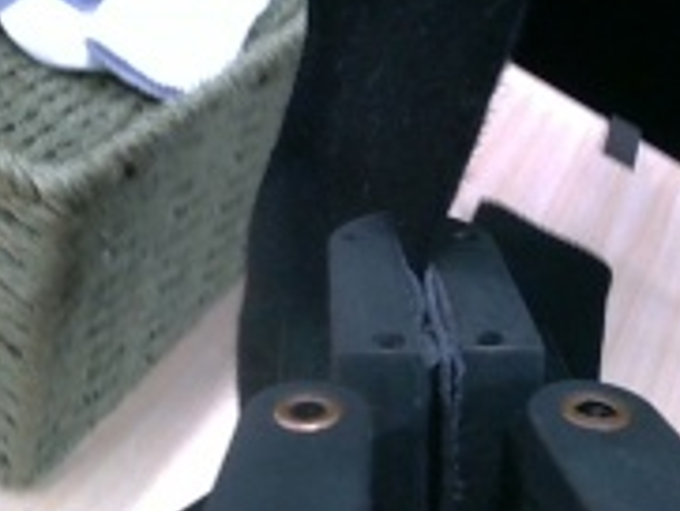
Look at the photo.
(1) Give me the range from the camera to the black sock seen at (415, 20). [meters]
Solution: about 0.101 meters
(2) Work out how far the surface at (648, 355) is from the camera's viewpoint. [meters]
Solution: about 0.372 meters
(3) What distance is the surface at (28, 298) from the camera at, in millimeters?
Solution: about 174 millimeters
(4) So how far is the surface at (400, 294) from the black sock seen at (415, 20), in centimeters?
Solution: about 3.5 centimeters
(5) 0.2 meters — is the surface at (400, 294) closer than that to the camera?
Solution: yes
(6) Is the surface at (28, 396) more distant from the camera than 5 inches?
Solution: yes
